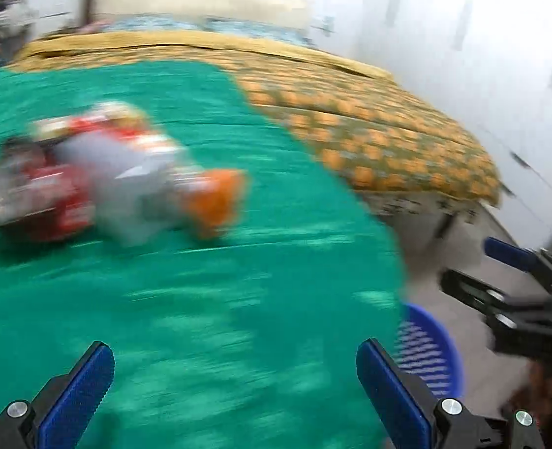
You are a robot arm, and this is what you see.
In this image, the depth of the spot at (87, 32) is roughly 1472 mm.
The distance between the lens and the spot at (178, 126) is 366 mm.
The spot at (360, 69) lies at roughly 1361 mm from the camera.
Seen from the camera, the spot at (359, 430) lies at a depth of 129 mm.
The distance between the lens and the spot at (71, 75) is 506 mm.
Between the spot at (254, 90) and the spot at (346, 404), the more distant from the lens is the spot at (254, 90).
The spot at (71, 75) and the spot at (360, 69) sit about 1309 mm from each other.
